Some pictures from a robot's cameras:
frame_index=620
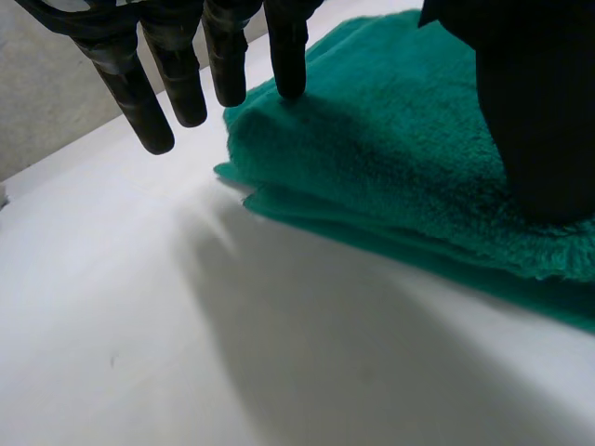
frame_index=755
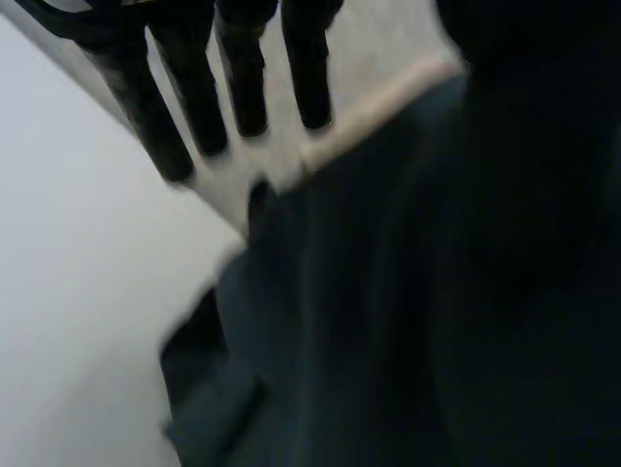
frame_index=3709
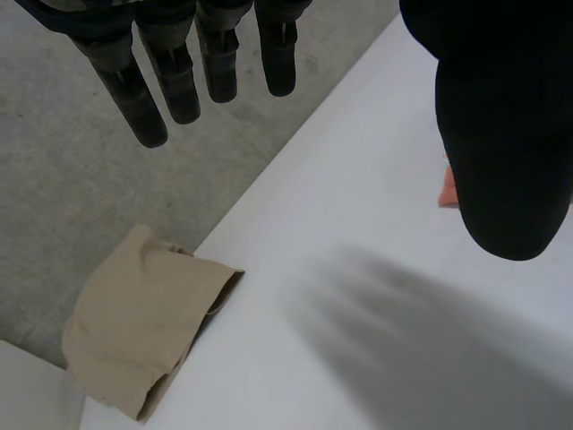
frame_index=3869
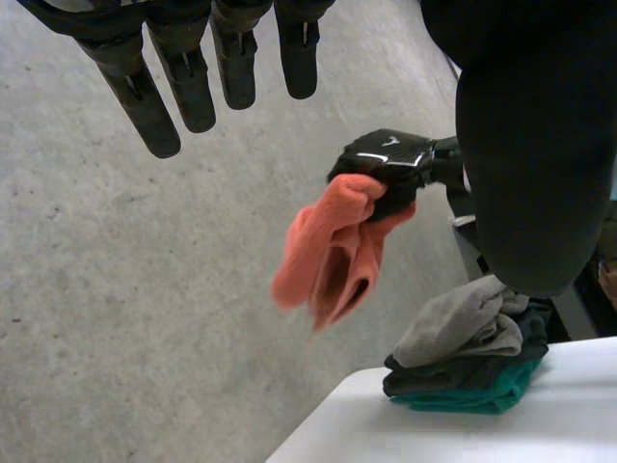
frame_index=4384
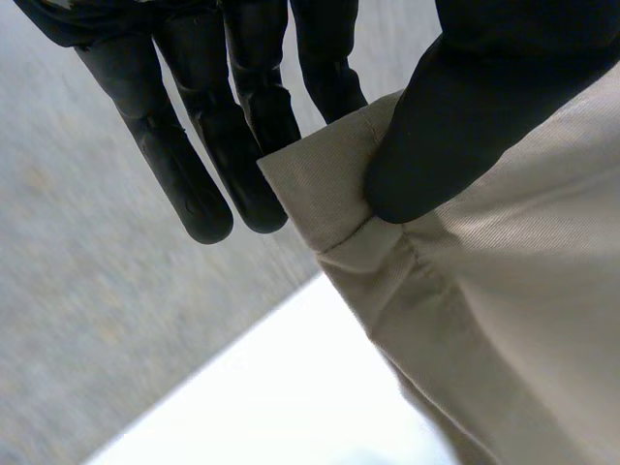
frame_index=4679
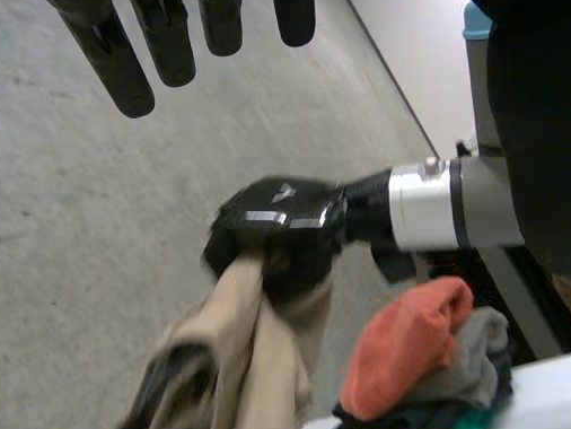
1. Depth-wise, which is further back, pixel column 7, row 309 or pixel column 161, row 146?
pixel column 161, row 146
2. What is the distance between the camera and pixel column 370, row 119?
204.5cm
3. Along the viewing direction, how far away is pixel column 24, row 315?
65.6cm
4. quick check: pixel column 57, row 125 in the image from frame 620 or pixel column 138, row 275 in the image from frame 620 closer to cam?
pixel column 138, row 275 in the image from frame 620
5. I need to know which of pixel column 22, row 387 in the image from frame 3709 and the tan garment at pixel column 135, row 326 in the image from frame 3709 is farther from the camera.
pixel column 22, row 387 in the image from frame 3709
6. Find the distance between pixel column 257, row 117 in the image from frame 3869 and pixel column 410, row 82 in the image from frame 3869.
113.8cm
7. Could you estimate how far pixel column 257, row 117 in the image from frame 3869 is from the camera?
103.3cm
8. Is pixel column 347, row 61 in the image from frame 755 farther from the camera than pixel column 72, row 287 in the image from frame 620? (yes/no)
yes
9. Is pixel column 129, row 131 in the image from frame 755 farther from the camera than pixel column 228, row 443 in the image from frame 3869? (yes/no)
no
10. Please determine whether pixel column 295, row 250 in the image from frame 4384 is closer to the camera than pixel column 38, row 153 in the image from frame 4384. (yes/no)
no
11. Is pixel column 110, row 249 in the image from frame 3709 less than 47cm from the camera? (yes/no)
no
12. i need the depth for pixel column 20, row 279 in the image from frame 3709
61.2cm
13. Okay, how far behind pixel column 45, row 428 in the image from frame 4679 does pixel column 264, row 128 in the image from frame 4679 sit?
72.4cm
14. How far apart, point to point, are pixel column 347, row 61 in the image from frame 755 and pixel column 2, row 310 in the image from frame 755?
46.2cm
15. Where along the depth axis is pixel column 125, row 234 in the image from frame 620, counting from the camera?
24.8cm
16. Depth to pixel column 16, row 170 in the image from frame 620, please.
53.9cm
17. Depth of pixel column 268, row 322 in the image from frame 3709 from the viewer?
34.9cm
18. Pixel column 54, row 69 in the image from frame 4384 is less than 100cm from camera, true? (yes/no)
yes
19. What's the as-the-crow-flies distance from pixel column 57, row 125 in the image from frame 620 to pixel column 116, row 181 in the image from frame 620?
31.3cm
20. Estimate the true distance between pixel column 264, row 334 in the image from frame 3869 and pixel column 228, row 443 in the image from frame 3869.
21.9cm
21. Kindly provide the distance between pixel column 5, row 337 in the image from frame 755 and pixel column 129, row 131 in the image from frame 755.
26.1cm
